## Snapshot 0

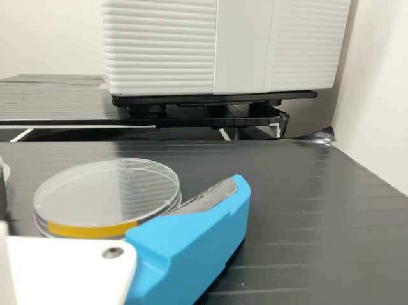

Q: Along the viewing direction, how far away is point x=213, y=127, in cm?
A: 40.5 cm
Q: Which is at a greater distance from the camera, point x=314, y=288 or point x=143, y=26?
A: point x=143, y=26
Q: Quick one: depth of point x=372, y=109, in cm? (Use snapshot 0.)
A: 37.4 cm
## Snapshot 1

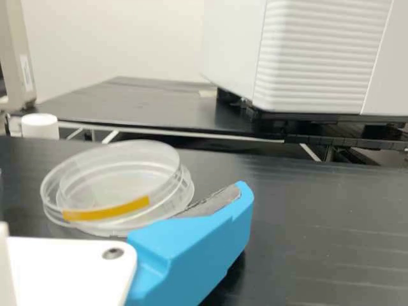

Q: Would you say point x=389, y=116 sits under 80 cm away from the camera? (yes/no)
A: yes
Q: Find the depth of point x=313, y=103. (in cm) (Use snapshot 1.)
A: 32.7 cm
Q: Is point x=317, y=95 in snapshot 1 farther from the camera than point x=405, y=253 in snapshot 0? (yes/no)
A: yes
